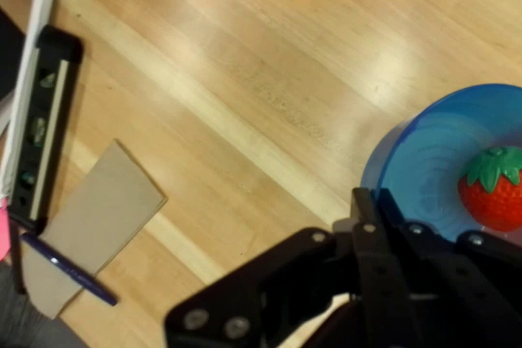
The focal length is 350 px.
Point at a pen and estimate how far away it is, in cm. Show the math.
Position in the image: (70, 271)
Endpoints: (24, 233), (116, 304)
Size in the image = √((116 − 24)² + (304 − 233)²) = 116 px
True size ≈ 13.7 cm
Depth = focal length × true size ÷ size in the image = 350 × 13.7 ÷ 116 = 41.3 cm
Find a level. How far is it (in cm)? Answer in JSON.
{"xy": [46, 130], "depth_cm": 36.4}
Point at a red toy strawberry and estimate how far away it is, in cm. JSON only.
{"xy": [507, 198], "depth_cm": 18.2}
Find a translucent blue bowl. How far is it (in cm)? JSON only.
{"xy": [420, 149], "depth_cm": 20.2}
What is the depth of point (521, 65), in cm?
25.3
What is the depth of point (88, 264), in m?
0.401
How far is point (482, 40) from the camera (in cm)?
25.7
